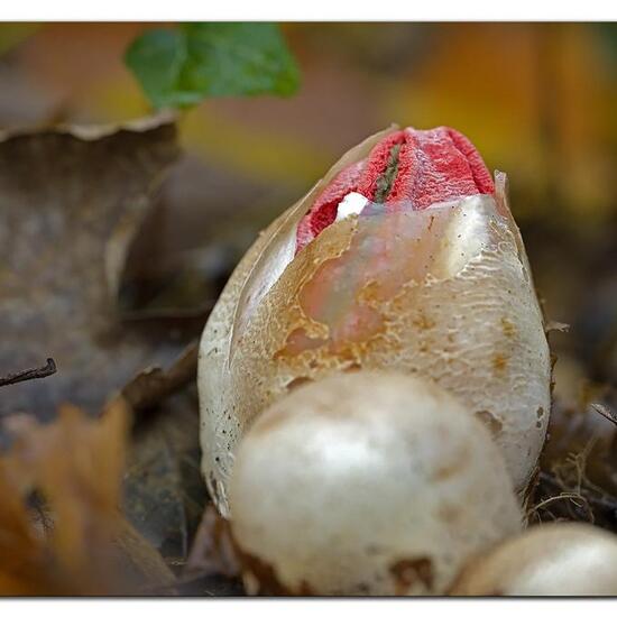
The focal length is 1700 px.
1. Please tell me the depth of the round white mushroom cap at (x=368, y=488) as seen from the camera.
A) 10 in
B) 6 in
C) 16 in
D) 26 in
B
2. Quick one: depth of the red fungus tip?
A) 2 in
B) 3 in
C) 8 in
D) 5 in
C
3. Let me know the depth of the mushroom at (x=383, y=298).
A) 12 in
B) 7 in
C) 19 in
D) 31 in
B
4. Of point (x=150, y=386) and the green leaf at (x=213, y=62), which lies nearer to the camera?
A) point (x=150, y=386)
B) the green leaf at (x=213, y=62)
A
